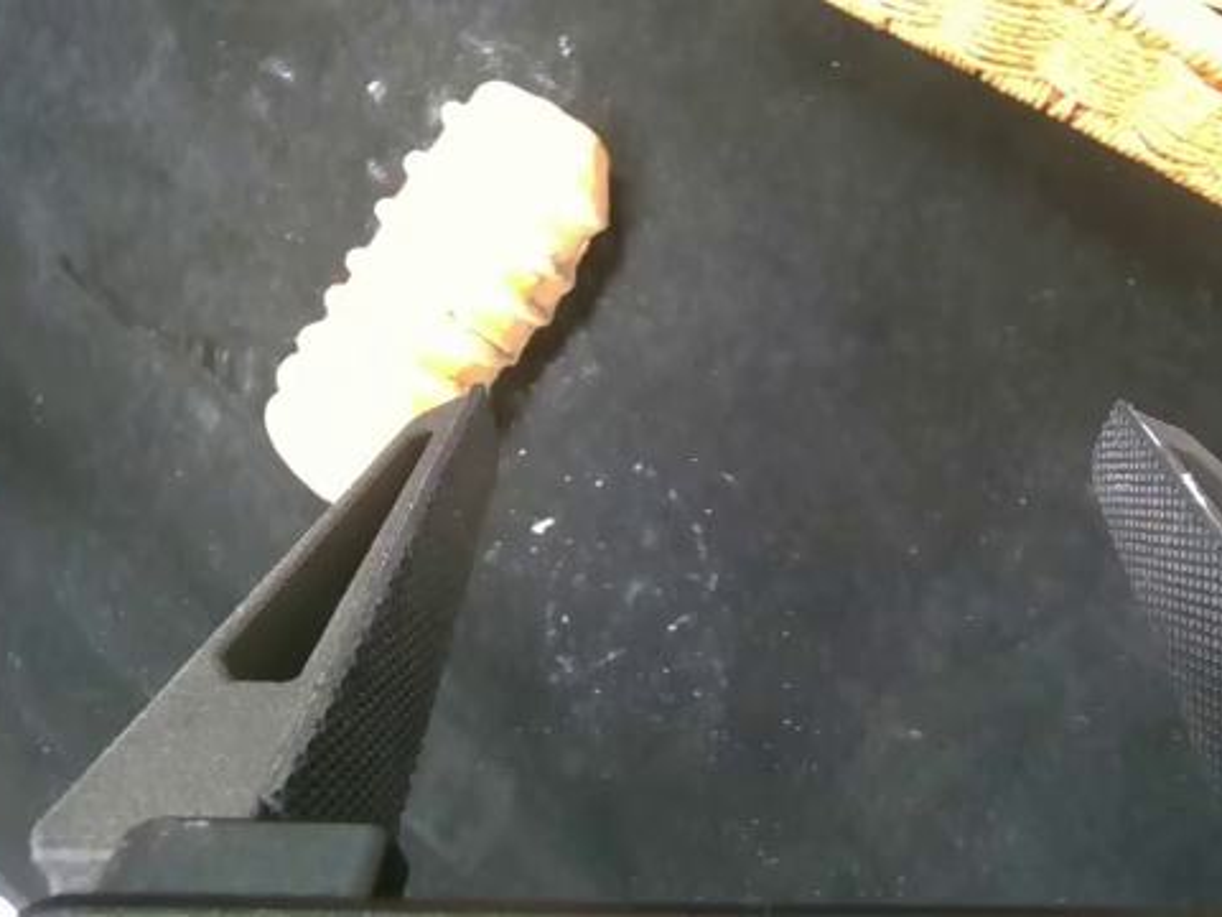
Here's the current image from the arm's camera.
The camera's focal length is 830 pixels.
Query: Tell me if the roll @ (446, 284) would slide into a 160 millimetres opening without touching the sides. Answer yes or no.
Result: Yes
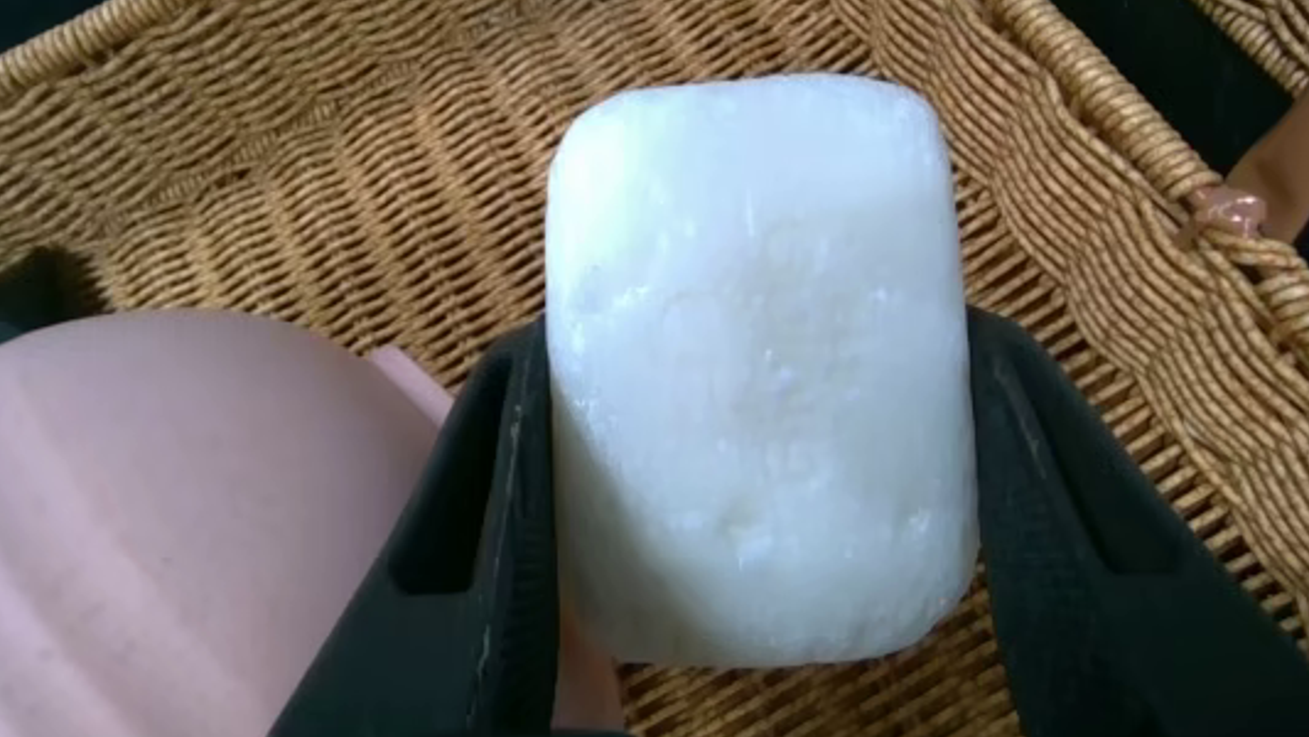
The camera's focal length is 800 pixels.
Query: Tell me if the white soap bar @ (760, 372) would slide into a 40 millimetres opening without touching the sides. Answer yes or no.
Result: No
